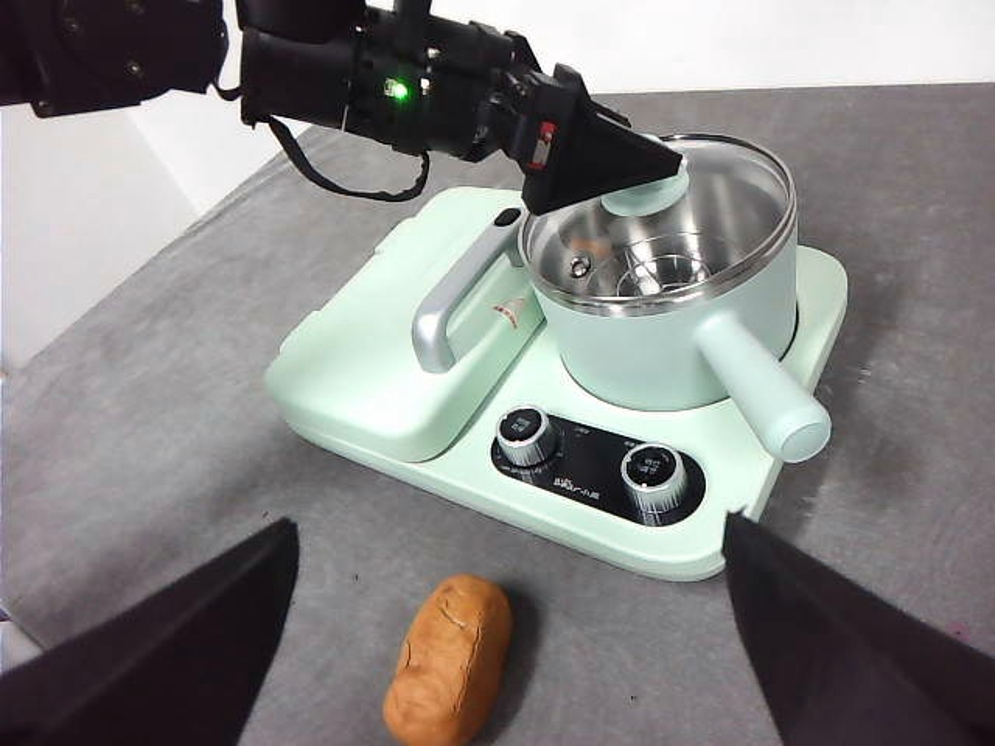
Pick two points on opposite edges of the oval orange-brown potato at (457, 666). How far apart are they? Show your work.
Actual span ~ 5.7 cm
Edge pixels: (401, 647), (501, 681)
Apparent span = sqrt((501 - 401)**2 + (681 - 647)**2) = 106 px
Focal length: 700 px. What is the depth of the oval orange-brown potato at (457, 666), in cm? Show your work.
Distance from the camera = focal length * actual span / apparent span = 700 * 5.7 / 106 = 37.6 cm
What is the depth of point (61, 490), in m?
0.642
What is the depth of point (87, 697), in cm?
7.1
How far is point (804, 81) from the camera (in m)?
0.729
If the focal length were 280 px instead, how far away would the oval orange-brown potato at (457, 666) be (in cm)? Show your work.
Distance from the camera = focal length * actual span / apparent span = 280 * 5.7 / 106 = 15.1 cm
